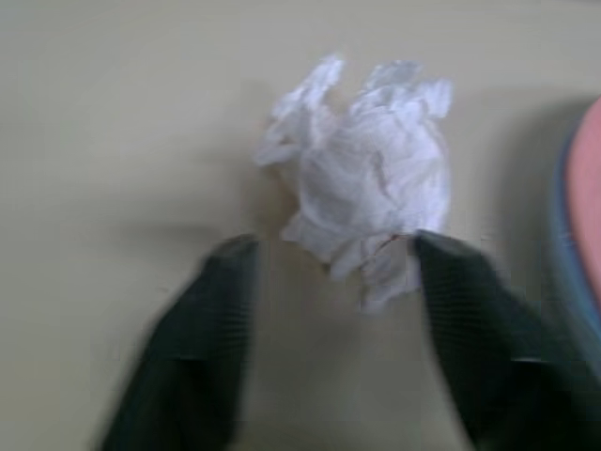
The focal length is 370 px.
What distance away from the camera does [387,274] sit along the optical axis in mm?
110

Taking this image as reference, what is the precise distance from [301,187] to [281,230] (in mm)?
21

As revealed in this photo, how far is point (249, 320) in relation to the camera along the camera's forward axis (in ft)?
0.26

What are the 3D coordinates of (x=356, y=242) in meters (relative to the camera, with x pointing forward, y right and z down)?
(0.105, 0.017, 0.005)

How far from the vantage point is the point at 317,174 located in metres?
0.10

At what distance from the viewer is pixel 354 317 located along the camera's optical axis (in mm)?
106

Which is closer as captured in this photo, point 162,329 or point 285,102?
point 162,329

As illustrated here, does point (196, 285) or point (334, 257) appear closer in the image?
point (196, 285)

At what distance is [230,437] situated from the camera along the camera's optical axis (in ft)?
0.23

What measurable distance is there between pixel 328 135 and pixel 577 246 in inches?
3.28

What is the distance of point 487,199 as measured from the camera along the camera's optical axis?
141 millimetres

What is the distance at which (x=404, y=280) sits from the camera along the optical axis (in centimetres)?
10.9

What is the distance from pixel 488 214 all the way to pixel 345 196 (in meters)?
0.07

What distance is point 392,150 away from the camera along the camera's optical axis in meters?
0.10

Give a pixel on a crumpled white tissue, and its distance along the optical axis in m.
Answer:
(361, 197), 0.101 m

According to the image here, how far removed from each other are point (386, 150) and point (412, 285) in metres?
0.04

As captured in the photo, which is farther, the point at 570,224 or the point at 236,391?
the point at 570,224

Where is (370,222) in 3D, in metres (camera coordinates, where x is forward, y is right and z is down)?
(0.101, 0.020, -0.001)
